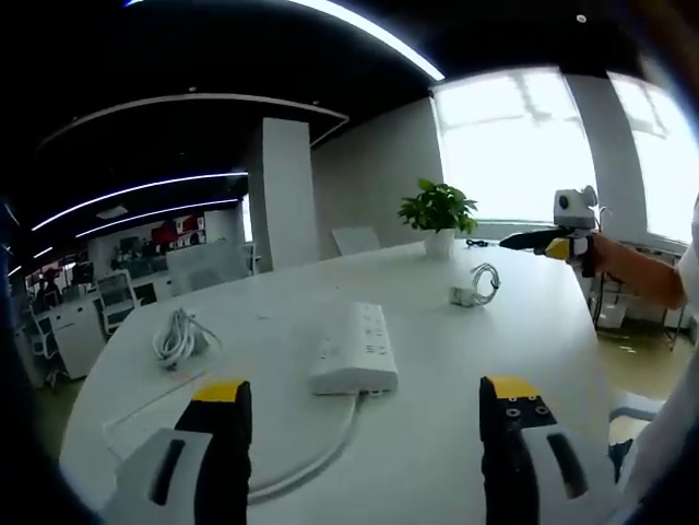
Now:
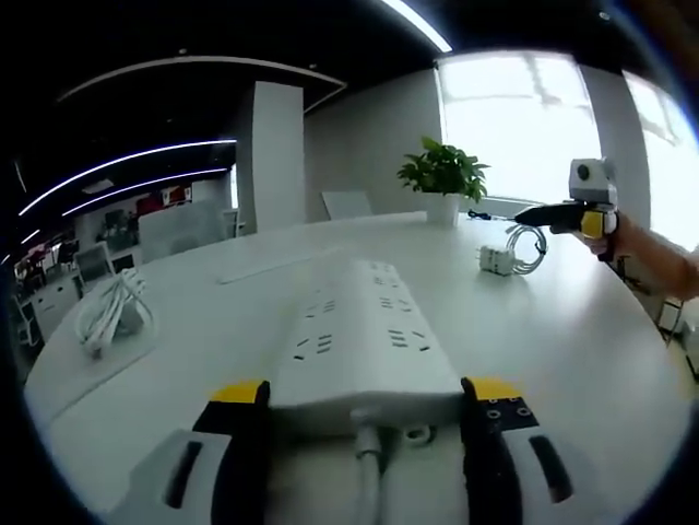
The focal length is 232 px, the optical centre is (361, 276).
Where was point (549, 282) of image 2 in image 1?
[506, 310]
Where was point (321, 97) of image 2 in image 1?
[326, 131]
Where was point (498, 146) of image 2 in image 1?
[495, 170]
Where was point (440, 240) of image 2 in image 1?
[428, 277]
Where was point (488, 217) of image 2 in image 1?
[485, 243]
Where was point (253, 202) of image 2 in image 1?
[268, 236]
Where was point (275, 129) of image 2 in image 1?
[284, 164]
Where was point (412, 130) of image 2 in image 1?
[412, 161]
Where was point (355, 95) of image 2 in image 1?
[358, 128]
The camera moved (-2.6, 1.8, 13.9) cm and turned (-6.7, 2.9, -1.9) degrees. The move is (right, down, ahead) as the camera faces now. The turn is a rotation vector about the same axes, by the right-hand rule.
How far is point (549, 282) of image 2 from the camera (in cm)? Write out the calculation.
In image 1: (506, 310)
Lens distortion: too large to triangulate
Depth ≈ 27.0 cm
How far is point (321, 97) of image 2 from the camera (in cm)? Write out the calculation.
In image 1: (326, 131)
Lens distortion: too large to triangulate
Depth ≈ 309.7 cm
